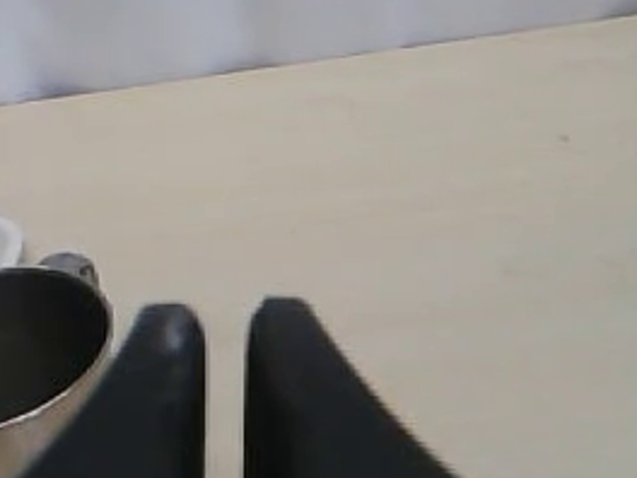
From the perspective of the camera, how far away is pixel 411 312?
0.498 m

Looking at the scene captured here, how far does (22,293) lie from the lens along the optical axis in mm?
396

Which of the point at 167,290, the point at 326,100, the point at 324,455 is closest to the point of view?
the point at 324,455

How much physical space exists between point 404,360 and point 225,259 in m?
0.109

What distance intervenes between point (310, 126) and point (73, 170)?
13.1 cm

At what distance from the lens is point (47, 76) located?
708 millimetres

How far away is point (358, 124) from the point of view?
2.118ft

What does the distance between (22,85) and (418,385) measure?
0.362 metres

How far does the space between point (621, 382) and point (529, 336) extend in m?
0.040

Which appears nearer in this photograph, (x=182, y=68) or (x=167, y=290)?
(x=167, y=290)

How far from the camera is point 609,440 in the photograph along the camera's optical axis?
1.409 ft

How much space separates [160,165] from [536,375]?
0.247 meters

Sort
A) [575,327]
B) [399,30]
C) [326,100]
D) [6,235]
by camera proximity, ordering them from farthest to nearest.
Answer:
1. [399,30]
2. [326,100]
3. [6,235]
4. [575,327]

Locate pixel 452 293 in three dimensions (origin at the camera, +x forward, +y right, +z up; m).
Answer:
(0.508, 0.055, -0.022)

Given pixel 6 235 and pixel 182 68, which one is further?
pixel 182 68

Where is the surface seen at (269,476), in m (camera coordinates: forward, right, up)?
(0.099, -0.004, -0.019)

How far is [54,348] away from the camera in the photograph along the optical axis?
0.403 meters

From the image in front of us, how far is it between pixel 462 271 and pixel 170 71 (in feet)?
0.900

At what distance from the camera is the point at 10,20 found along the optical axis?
2.245 feet

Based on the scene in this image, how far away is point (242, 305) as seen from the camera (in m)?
0.510

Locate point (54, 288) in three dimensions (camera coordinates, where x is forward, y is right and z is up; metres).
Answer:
(0.392, -0.088, -0.017)

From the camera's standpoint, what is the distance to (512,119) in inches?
25.05

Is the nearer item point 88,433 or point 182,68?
point 88,433
